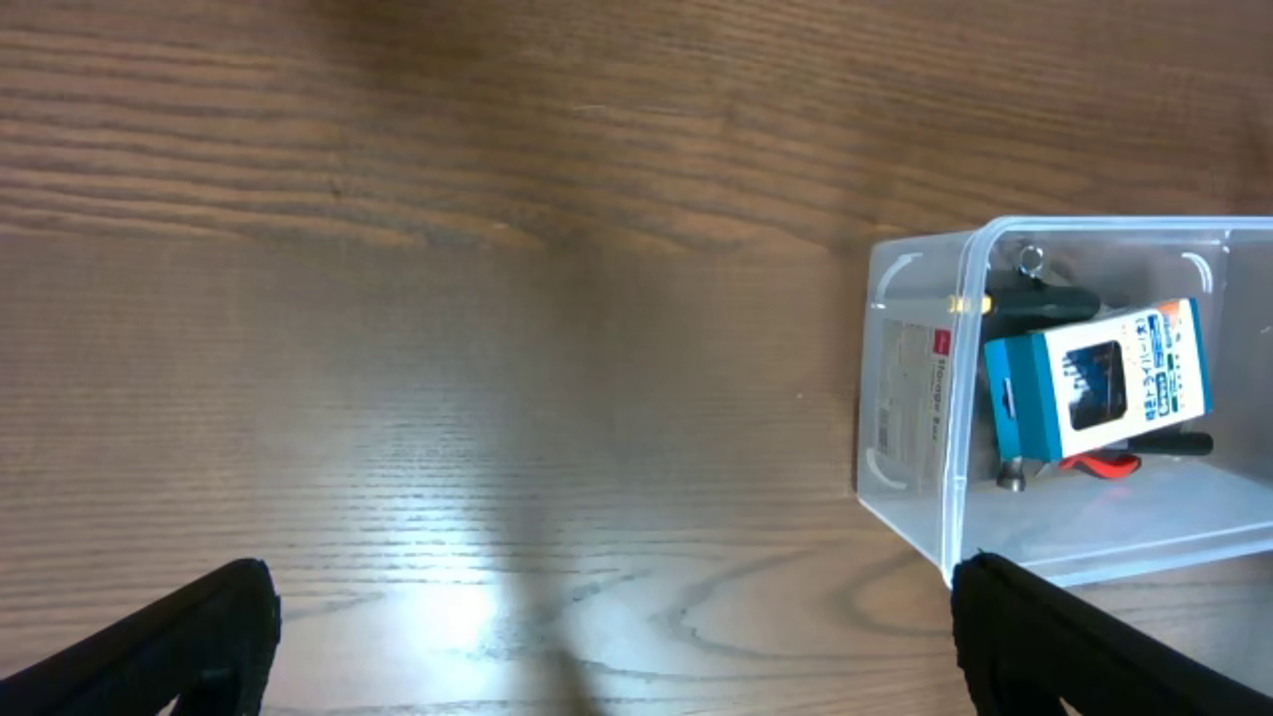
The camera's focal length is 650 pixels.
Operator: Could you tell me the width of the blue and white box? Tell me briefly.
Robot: The blue and white box has a width of 0.07 m.
